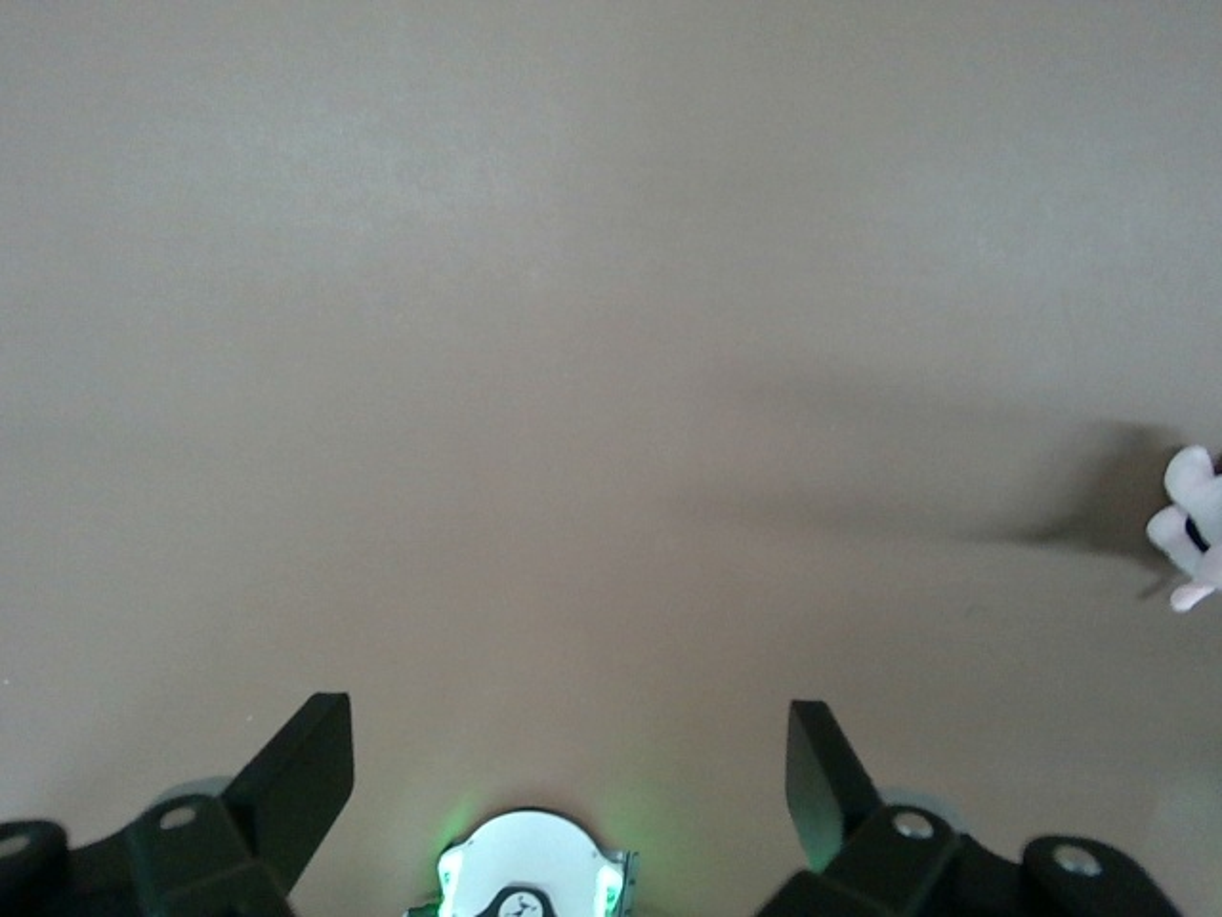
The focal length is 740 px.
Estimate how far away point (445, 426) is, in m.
0.625
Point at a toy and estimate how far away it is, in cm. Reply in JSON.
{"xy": [1186, 530], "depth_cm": 61.8}
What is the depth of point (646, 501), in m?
0.639
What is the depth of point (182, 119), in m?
0.571
